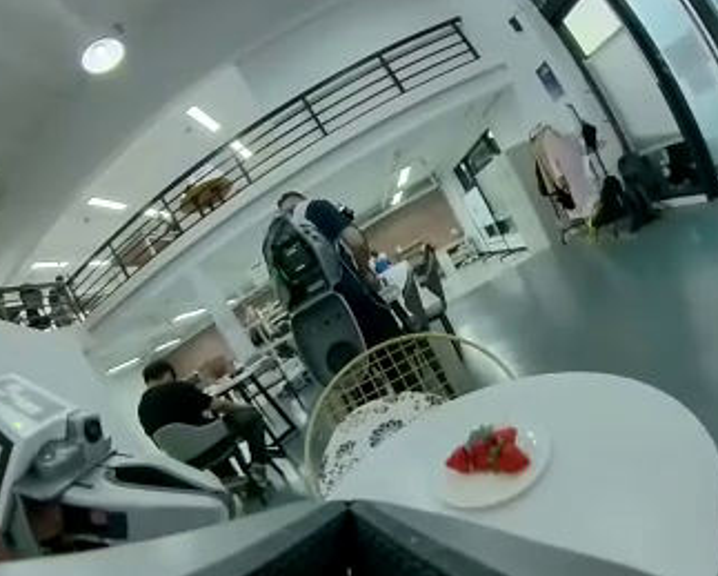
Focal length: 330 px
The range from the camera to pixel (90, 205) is 474 cm.
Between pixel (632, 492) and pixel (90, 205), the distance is 672 cm.
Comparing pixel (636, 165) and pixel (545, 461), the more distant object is pixel (636, 165).
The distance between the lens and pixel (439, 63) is 434 cm.
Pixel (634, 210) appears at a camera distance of 288 cm.
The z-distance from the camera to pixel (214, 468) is 208 cm.
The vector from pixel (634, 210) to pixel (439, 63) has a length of 319 cm.
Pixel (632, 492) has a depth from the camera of 20 cm.
